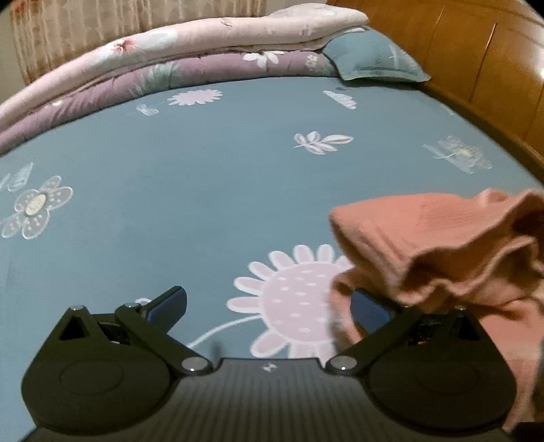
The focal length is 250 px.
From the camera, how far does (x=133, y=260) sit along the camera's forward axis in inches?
9.95

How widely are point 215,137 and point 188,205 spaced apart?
0.608 ft

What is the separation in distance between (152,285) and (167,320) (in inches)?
5.25

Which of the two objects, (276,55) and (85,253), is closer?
(85,253)

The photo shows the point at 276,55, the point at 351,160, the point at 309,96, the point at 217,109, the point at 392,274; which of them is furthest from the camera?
the point at 276,55

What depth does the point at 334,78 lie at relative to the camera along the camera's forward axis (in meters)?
0.775

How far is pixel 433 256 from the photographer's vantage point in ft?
0.344

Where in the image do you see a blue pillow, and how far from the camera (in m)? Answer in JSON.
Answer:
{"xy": [373, 58], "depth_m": 0.682}

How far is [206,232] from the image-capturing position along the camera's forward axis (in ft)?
0.934

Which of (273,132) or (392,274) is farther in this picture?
(273,132)

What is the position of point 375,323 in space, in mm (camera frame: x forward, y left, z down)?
(108, -50, 44)

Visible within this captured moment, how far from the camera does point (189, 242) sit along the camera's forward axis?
0.274 meters

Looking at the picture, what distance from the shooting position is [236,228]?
11.46 inches

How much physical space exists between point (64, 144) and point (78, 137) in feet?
0.141

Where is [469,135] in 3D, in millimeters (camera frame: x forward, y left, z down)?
(571, -627, -298)

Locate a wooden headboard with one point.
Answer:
[475, 61]

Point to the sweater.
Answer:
(441, 252)

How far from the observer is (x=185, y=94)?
24.35 inches

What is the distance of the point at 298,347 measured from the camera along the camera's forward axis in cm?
20.0

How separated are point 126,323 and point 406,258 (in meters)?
0.120
